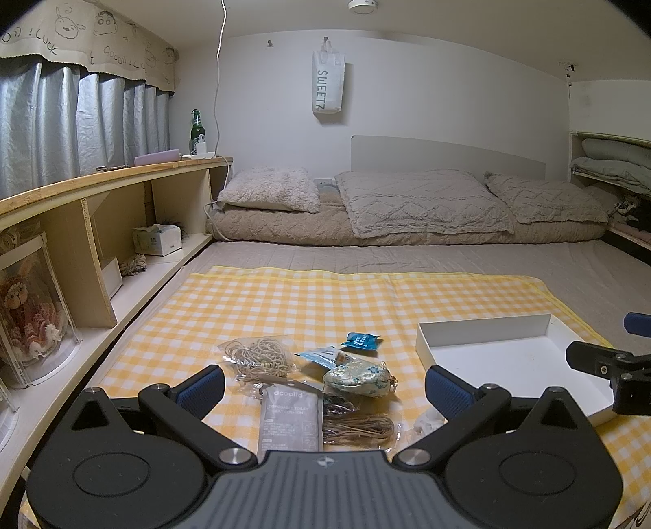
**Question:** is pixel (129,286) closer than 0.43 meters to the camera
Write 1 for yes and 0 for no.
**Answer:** 0

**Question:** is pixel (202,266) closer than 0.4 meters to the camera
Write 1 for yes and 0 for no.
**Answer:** 0

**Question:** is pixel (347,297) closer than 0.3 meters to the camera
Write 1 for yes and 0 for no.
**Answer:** 0

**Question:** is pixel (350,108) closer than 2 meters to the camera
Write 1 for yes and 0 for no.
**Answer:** 1

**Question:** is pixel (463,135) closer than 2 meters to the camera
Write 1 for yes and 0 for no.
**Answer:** 1

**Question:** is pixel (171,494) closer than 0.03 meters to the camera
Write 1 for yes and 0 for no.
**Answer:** 0

